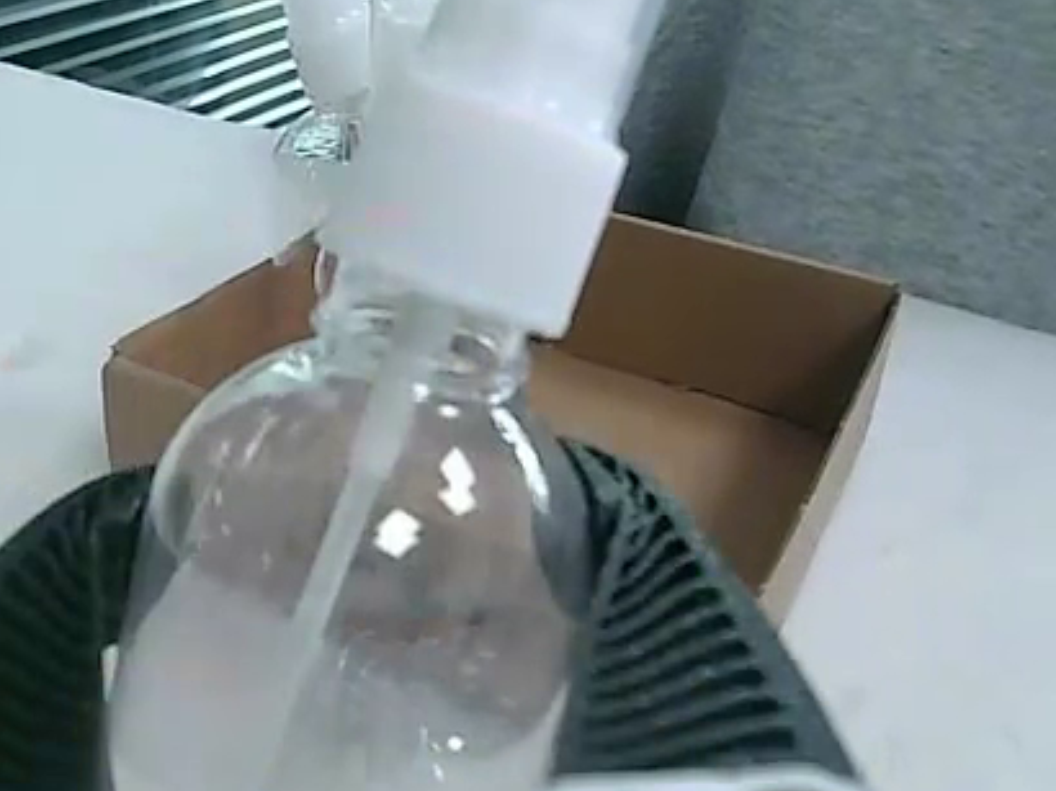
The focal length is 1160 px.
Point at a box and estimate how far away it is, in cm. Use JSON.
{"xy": [717, 364], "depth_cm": 35.1}
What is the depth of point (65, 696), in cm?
8.8
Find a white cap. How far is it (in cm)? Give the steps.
Position in the image: (477, 197)
Opposite edges: (436, 16), (632, 88)
Span in the image = √((632 - 436)² + (88 - 16)²) = 209 px
Actual span ≈ 1.7 cm
Distance from the camera = focal length · actual span / span in the image = 1160 · 1.7 / 209 = 9.4 cm
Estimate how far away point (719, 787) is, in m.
0.077
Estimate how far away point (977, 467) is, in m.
0.332
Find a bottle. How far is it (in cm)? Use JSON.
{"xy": [361, 583], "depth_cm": 9.7}
